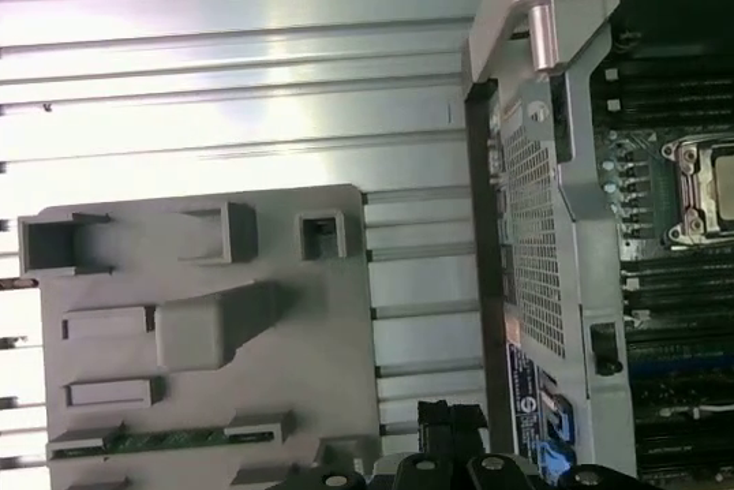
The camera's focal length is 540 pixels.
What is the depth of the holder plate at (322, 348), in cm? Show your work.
True size: about 21.8 cm
Edges: (44, 366), (373, 336)
Size in pixels = sqrt((373 - 44)^2 + (366 - 336)^2) = 330 px
Distance = focal length * true size / size in pixels = 540 * 21.8 / 330 = 35.7 cm
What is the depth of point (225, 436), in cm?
33.9
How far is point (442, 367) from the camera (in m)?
0.37
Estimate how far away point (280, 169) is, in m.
0.37
